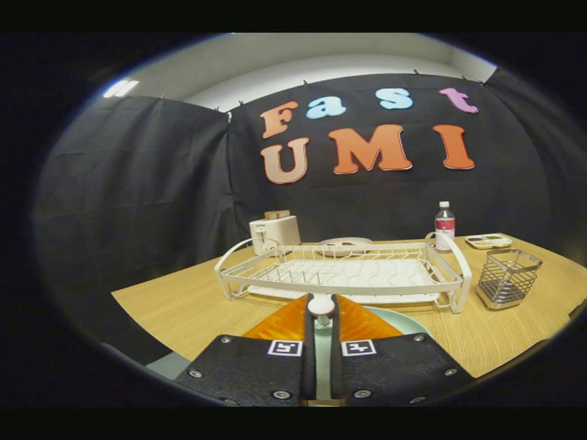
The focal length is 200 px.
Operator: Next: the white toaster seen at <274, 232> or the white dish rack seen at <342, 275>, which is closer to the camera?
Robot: the white dish rack
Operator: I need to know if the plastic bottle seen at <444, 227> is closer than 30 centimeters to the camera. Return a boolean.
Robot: false
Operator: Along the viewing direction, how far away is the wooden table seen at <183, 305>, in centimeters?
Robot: 35.0 centimeters
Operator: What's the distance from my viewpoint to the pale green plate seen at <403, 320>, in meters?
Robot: 0.193 meters
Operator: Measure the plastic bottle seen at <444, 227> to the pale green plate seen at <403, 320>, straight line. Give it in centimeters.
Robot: 41.6 centimeters
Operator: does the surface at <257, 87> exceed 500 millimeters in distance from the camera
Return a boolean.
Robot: true
